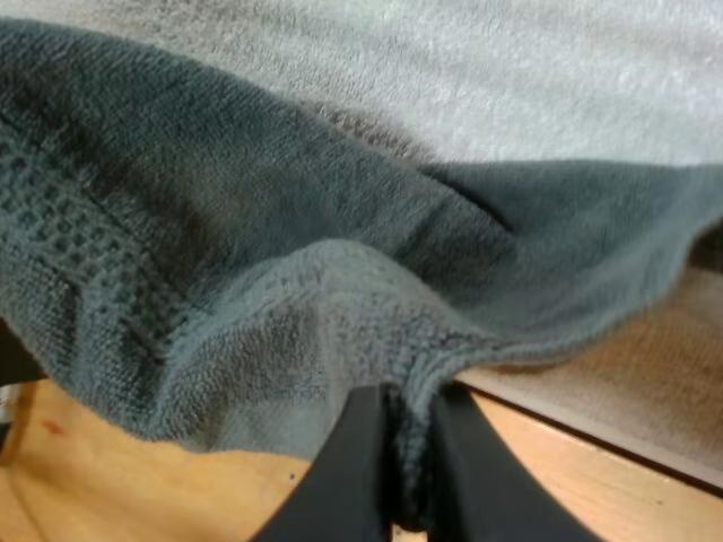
Input: whether the spot at pixel (189, 123) is farther from the viewer than the spot at pixel (539, 270)
Output: no
Input: whether the spot at pixel (190, 466) is farther from the viewer than the spot at pixel (620, 112)
Output: yes
Input: whether the spot at pixel (511, 211) is farther from the viewer than the spot at pixel (58, 316)
Output: yes
Input: What's the camera's distance to the spot at pixel (11, 410) (inches)?
Output: 19 inches
Input: Between the spot at pixel (511, 211) and the spot at pixel (11, 410), how far is it (inches)?
Output: 15 inches
